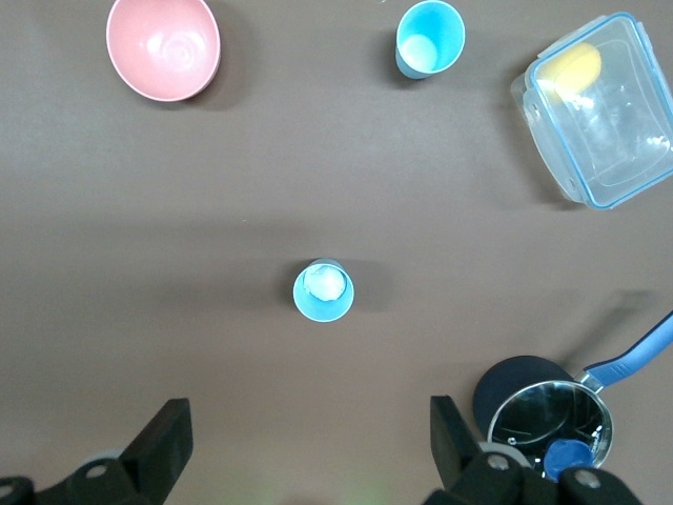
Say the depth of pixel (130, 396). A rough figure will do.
633 millimeters
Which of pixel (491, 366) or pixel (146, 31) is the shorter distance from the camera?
pixel (146, 31)
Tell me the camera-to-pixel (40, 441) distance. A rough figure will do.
650 millimeters
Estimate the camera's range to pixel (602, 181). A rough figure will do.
508 millimeters
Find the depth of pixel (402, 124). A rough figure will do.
545 millimeters
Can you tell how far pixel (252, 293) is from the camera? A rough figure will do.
596 millimeters
